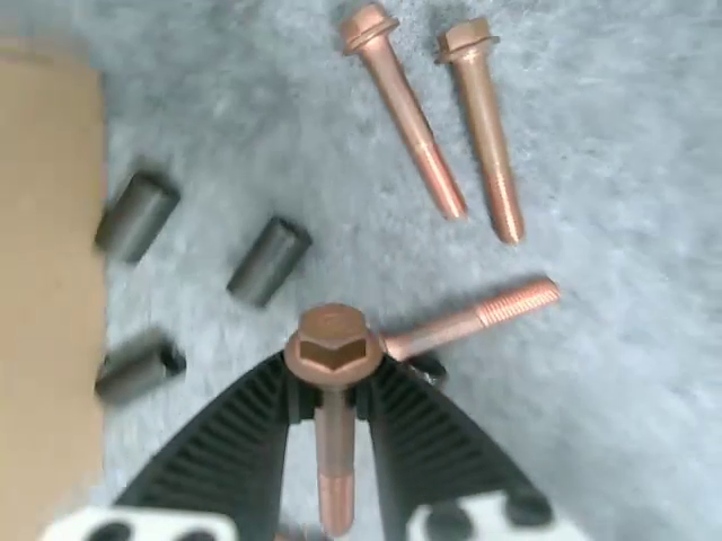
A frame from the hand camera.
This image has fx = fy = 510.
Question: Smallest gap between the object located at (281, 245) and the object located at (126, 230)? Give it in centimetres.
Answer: ~3.1 cm

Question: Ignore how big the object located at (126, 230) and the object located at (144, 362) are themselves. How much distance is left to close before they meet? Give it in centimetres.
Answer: ~3.6 cm

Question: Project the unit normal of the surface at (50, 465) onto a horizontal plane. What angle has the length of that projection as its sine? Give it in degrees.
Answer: ~90°

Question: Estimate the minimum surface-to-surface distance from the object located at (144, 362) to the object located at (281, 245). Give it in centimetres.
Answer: ~4.1 cm

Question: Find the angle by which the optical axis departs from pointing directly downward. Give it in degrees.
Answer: ~18°

